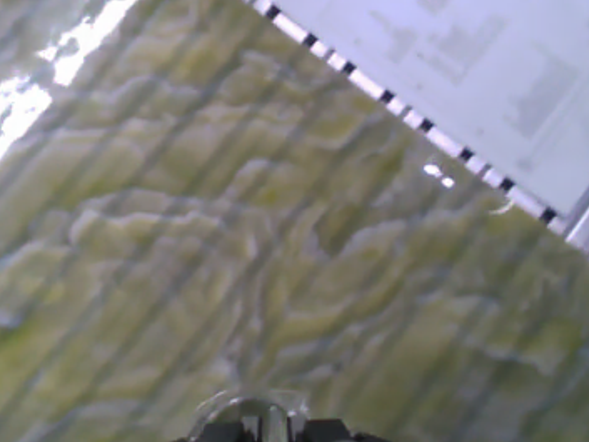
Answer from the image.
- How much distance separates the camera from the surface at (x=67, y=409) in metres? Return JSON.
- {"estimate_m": 0.567}
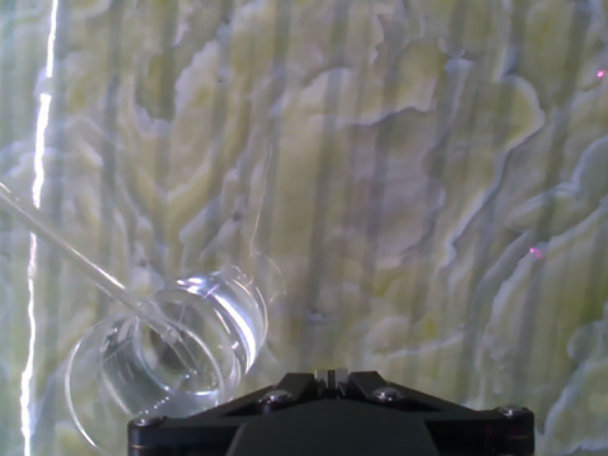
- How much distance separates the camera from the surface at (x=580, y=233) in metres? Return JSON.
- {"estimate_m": 0.390}
